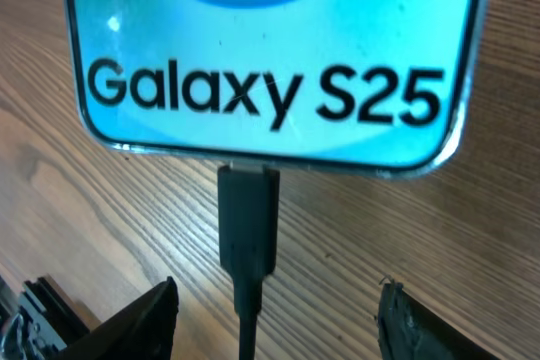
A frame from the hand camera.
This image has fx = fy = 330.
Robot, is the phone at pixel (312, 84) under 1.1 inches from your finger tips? No
